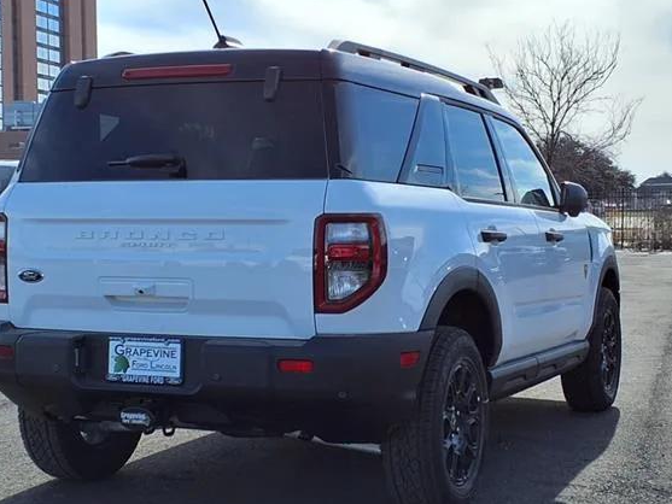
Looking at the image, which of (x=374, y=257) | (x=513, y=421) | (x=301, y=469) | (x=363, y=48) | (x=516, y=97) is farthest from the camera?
(x=516, y=97)

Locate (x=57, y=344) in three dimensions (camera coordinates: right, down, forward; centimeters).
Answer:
(-115, 38, 393)

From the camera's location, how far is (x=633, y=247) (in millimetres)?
27762

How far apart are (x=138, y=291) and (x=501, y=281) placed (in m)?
1.80

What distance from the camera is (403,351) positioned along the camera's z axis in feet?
12.3

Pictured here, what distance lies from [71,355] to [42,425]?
887mm

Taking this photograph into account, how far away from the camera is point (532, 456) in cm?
537

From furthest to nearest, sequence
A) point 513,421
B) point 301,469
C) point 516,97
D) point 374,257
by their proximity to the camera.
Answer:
point 516,97, point 513,421, point 301,469, point 374,257

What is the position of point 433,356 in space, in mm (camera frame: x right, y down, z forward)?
(411, 439, 4027)

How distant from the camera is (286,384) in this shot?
363 cm

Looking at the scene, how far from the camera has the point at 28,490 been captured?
4.83 meters

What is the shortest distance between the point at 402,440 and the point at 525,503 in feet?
3.03

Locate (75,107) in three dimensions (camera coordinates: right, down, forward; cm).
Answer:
(-117, -65, 428)

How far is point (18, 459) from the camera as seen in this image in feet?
17.6

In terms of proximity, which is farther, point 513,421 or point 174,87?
point 513,421

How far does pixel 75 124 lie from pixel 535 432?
3.39 m

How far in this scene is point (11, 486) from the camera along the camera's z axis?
488 centimetres

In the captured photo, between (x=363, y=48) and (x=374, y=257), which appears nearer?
(x=374, y=257)

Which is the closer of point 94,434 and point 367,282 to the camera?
point 367,282

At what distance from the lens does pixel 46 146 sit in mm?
4284

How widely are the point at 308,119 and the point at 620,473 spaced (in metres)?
2.57

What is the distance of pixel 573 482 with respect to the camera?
4.84 m

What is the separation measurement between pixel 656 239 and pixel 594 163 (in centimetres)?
545
